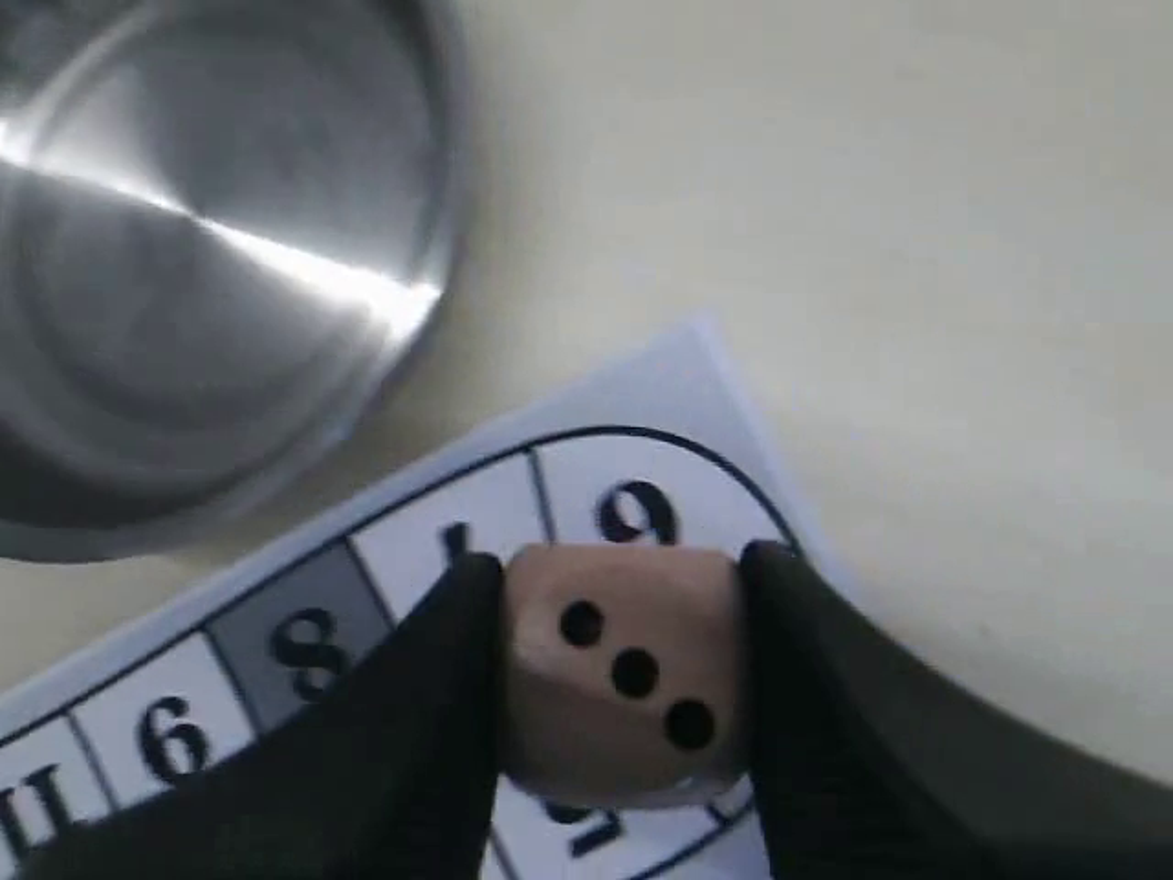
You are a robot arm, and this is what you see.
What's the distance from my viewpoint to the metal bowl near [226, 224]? 9.9 in
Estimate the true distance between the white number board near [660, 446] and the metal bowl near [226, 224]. 5.3 in
